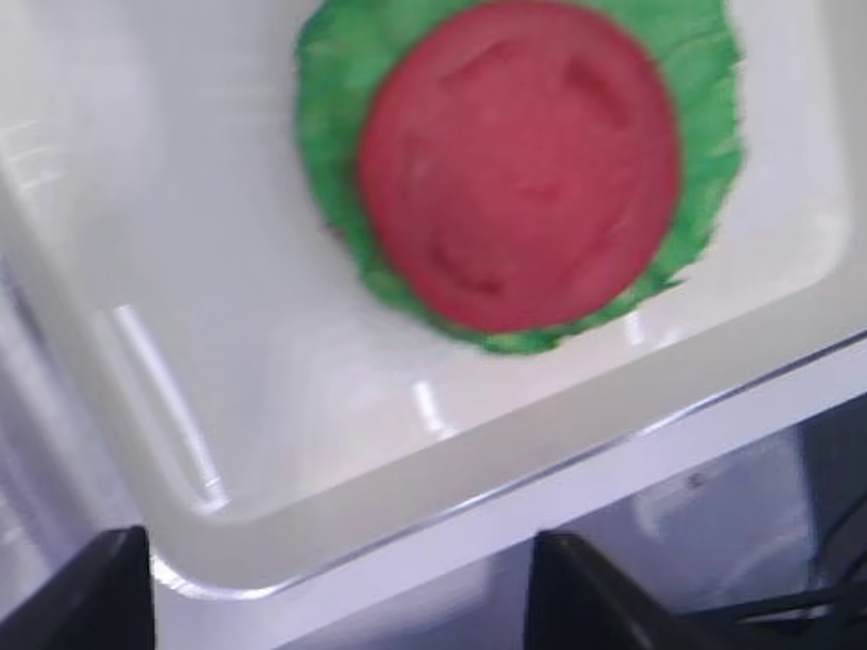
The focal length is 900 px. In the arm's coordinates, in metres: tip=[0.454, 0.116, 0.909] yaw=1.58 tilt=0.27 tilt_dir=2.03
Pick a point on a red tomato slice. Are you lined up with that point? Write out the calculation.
Red tomato slice: pixel (521, 157)
Spot straight below the gripper: (221, 341)
Error right in the image ~ 0.069 m
Error up in the image ~ 0.048 m
Image right, in the arm's axes = (cos(yaw), sin(yaw)) = (cos(1.58), sin(1.58)) = (-0.009, 1.000)
Image up, in the arm's axes = (-sin(yaw), cos(yaw)) = (-1.000, -0.009)
Move = error right * image right + error up * image up = 0.069 * (-0.009, 1.000) + 0.048 * (-1.000, -0.009) = (-0.049, 0.069) m
New position = tip + move = (0.454, 0.116) + (-0.049, 0.069) = (0.405, 0.185) m
Length of the move = sqrt((-0.049)**2 + 0.069**2) = 0.085 m
Lined up (within 0.02 m)? 0.085 >= 0.02, so no
